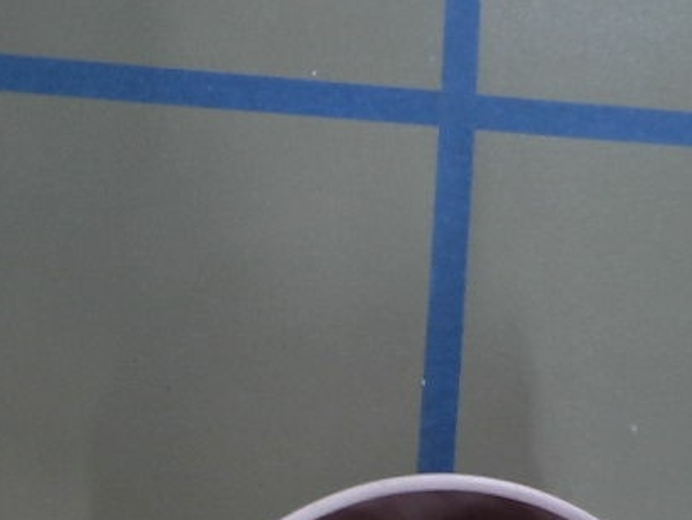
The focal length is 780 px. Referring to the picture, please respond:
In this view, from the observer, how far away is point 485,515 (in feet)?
0.587

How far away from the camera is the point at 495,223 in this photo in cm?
21.2

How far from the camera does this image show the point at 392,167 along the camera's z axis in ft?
0.700

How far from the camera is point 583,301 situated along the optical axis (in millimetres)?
209

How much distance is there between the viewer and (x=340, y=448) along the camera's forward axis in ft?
0.675

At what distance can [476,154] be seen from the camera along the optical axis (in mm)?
214

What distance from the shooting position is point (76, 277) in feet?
0.692

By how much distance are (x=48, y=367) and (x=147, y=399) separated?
0.026m

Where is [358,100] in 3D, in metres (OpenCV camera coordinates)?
(0.004, -0.044, 0.215)

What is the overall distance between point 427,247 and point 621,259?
54 mm

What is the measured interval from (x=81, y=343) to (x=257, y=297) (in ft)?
0.151

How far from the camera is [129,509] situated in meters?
0.205

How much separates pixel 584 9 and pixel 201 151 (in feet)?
0.373

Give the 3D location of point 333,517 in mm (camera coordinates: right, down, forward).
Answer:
(-3, 58, 176)

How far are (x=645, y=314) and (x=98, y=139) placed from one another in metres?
0.154

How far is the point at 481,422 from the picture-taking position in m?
0.206

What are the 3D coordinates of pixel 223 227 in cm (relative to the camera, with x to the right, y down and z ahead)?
(-3.2, -0.9, 21.2)
